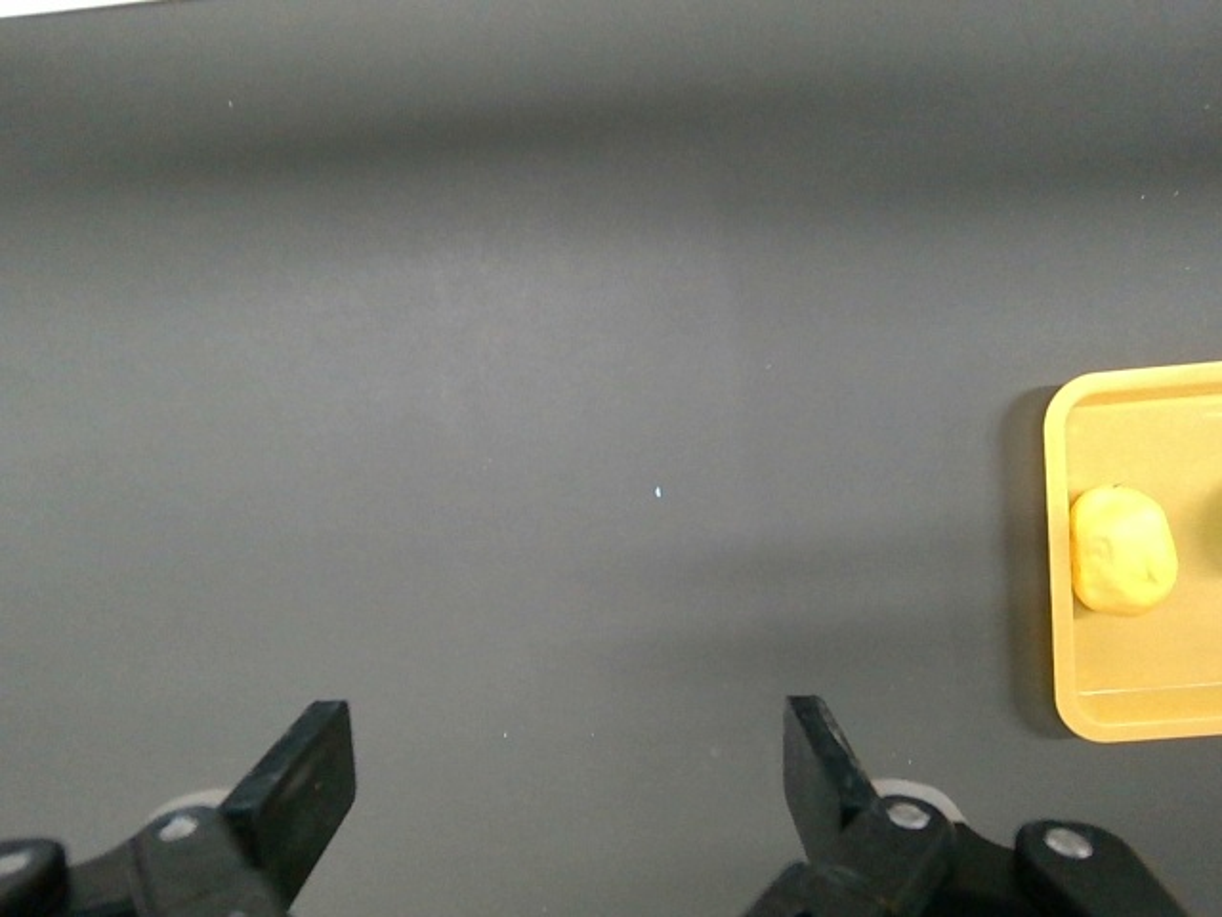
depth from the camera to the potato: 19 in
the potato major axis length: 3 in
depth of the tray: 21 in
